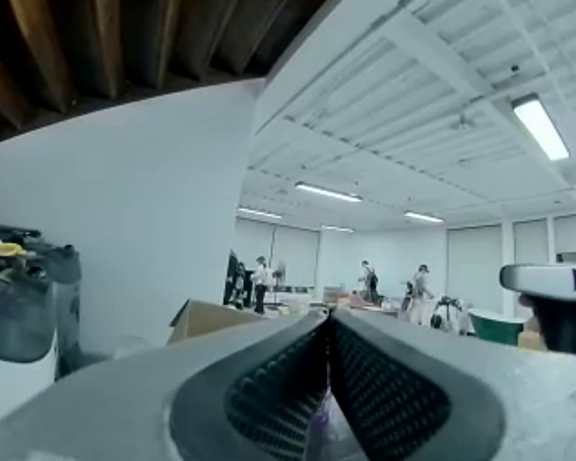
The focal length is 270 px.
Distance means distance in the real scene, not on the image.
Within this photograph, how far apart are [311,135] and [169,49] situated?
1727 mm

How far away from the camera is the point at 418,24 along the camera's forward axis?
1.115 m

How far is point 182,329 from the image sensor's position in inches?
48.56

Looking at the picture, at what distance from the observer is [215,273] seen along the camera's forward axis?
5.709 feet

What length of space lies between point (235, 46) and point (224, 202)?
3.203ft

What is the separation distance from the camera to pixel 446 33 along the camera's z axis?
3.905ft

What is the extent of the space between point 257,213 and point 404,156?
2.939 m

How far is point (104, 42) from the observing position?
0.870 metres

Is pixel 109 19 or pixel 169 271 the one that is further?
pixel 169 271

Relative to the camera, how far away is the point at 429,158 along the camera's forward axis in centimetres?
287.0

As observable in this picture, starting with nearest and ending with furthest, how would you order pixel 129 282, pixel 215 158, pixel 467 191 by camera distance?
pixel 129 282
pixel 215 158
pixel 467 191

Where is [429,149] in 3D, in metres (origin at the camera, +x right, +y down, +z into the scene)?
(1.549, -0.852, 2.643)

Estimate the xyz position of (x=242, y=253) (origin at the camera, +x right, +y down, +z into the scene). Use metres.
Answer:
(-0.846, 0.430, 5.208)

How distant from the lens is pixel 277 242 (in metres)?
5.255

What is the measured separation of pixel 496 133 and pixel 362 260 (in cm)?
368.8

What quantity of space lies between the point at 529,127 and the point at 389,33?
1.271 metres

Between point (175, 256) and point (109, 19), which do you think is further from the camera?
point (175, 256)

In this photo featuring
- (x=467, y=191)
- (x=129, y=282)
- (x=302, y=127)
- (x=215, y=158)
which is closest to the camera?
(x=129, y=282)

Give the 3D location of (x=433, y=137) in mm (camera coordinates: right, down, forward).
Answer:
(1446, -902, 2366)

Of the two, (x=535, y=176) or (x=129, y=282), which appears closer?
(x=129, y=282)

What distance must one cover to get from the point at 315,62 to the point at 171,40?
0.818 metres

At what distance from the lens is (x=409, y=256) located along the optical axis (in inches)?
191.75

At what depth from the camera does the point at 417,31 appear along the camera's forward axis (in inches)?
43.73
